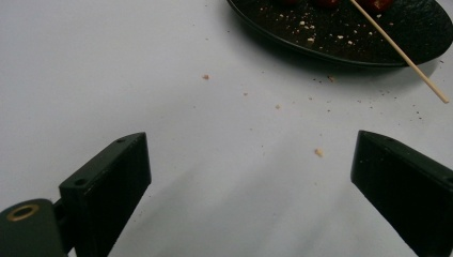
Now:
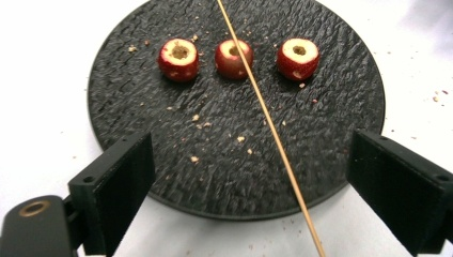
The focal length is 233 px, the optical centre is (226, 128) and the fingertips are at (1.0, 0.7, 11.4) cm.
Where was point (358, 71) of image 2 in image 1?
[423, 8]
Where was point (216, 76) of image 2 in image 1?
[311, 5]
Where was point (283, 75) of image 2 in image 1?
[366, 5]
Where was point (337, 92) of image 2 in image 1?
[407, 20]
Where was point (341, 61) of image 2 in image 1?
[407, 3]
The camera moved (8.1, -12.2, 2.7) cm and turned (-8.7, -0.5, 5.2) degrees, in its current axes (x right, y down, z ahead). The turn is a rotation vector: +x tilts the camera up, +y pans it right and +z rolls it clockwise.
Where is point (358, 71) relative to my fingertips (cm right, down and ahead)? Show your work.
In image 1: (423, 8)
Lens distortion: small
With the camera's turn undone = (423, 8) rotated by (8.7, 0.5, -5.2) degrees = (433, -63)
Parallax in y = -63 - 71 = -134 px
Pixels from centre = -63 - 128 = -191 px
Depth = (focal length * move down - pixels from centre * move ahead) / parallax = (233 * (-12.2) - (-191) * 2.7) / (-134) = (-2842.6 - (-515.7)) / (-134) = -2326.9 / (-134) = 17.4 cm
Right of the camera = (x - centre x) * depth / focal length = (358 - 226) * 17.4 / 233 = 9.9 cm
Down from the camera = (y - centre y) * depth / focal length = (71 - 128) * 17.4 / 233 = -4.3 cm
Offset = (right, down, depth) - fingertips = (9.9, -4.3, 17.4) - (1.0, 0.7, 11.4) = (8.9, -5.0, 6.0) cm
Would closing now pinch that exact spot? no
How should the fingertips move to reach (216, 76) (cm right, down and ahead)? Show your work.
In image 1: (311, 5)
Lens distortion: small
With the camera's turn undone = (311, 5) rotated by (8.7, 0.5, -5.2) degrees = (308, -54)
Parallax in y = -54 - 76 = -130 px
Pixels from centre = -54 - 128 = -182 px
Depth = (focal length * move down - pixels from centre * move ahead) / parallax = (233 * (-12.2) - (-182) * 2.7) / (-130) = (-2842.6 - (-491.4)) / (-130) = -2351.2 / (-130) = 18.1 cm
Right of the camera = (x - centre x) * depth / focal length = (216 - 226) * 18.1 / 233 = -0.8 cm
Down from the camera = (y - centre y) * depth / focal length = (76 - 128) * 18.1 / 233 = -4.0 cm
Offset = (right, down, depth) - fingertips = (-0.8, -4.0, 18.1) - (1.0, 0.7, 11.4) = (-1.8, -4.7, 6.7) cm
Would closing now pinch that exact spot? no
